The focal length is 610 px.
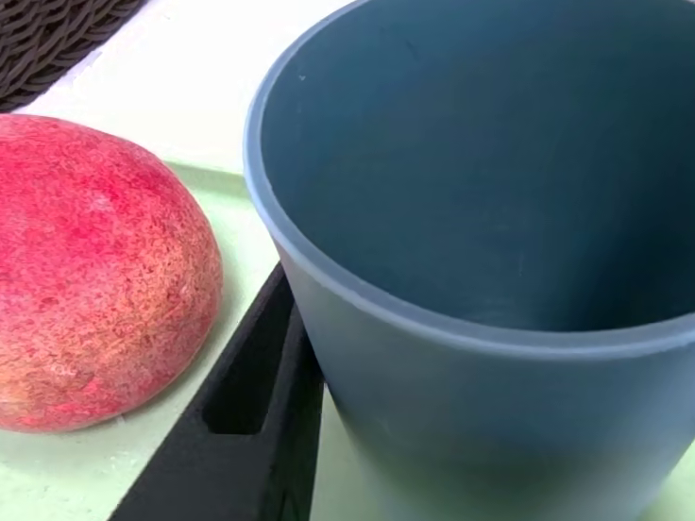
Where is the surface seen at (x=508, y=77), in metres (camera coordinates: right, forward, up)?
(0.028, 0.105, 0.032)

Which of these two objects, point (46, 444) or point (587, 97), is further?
point (46, 444)

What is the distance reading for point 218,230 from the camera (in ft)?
0.73

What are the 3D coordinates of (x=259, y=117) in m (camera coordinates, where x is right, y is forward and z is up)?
(-0.010, 0.077, 0.017)

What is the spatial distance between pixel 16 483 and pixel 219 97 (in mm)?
176

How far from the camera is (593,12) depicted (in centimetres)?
9.2

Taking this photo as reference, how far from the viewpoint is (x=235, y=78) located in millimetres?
297

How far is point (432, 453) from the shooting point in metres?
0.08

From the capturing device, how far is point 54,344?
5.54 inches

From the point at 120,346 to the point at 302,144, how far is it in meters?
0.08

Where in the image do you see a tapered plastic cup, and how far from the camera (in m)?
(544, 344), 0.051 m

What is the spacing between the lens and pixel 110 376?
152mm

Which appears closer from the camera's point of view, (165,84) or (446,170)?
(446,170)

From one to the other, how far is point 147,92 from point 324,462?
205 mm

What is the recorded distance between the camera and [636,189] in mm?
105

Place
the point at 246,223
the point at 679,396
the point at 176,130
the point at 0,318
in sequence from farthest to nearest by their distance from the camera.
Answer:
1. the point at 176,130
2. the point at 246,223
3. the point at 0,318
4. the point at 679,396

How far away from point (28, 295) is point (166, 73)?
0.20 metres

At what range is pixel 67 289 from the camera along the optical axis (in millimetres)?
139
